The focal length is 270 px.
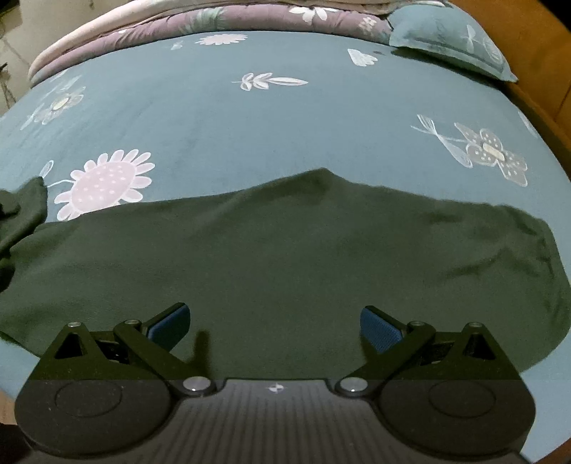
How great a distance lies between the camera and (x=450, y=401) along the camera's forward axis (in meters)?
0.041

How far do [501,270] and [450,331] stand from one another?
0.091 metres

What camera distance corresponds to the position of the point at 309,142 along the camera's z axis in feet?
0.953

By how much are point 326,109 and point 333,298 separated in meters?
0.274

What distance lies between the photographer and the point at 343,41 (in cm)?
55.7

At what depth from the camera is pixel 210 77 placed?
40.3 cm

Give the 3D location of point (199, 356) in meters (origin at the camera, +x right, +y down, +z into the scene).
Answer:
(-0.052, 0.073, 0.161)

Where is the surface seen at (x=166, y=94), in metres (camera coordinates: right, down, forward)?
(-0.193, -0.263, 0.376)

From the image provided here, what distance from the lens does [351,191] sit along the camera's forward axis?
229 millimetres

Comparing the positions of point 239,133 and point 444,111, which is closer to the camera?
point 239,133

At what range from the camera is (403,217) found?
0.215 meters

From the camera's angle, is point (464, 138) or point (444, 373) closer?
point (444, 373)

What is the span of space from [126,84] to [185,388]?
61.4cm

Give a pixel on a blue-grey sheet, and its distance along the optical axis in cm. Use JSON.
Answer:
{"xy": [249, 125], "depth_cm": 31.0}

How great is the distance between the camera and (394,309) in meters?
0.179

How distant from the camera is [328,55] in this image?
0.474m

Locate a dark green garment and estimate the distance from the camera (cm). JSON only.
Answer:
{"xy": [285, 257], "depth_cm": 20.1}

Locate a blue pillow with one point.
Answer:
(445,39)

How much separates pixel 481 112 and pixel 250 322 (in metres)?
0.600

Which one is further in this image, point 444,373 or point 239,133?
point 239,133
